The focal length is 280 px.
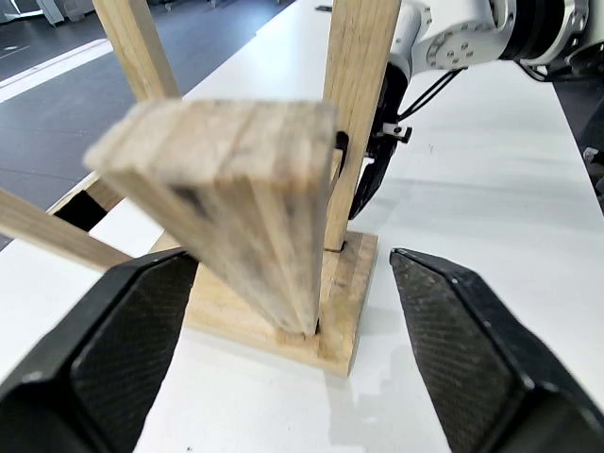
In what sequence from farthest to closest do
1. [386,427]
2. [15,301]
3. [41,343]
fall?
[15,301], [386,427], [41,343]

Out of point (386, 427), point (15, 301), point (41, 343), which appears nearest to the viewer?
point (41, 343)

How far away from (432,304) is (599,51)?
1.062 feet

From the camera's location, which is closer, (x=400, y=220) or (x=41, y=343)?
(x=41, y=343)

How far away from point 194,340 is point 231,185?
24.3 centimetres

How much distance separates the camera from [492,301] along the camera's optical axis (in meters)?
0.062

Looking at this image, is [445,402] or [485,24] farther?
[485,24]

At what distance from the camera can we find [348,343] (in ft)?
0.748

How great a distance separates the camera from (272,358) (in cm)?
24.5

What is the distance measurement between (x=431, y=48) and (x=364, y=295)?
23.1 cm

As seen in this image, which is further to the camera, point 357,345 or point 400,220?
point 400,220

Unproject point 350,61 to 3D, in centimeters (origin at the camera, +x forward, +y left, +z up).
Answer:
(15.0, -2.6, 9.4)

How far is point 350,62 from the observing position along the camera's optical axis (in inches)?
5.92

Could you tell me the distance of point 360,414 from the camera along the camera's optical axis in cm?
21.5

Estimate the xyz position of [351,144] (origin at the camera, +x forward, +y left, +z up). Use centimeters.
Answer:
(18.5, -3.2, 6.3)

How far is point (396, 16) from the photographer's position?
133 millimetres

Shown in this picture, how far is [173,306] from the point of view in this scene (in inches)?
3.19

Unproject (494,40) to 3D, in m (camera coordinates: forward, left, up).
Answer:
(0.251, -0.171, 0.178)

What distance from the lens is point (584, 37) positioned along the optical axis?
0.778 feet

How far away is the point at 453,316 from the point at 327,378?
7.60 inches

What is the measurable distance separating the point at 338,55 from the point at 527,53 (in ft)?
0.764

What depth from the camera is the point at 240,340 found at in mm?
250

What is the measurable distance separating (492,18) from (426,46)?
0.056 metres
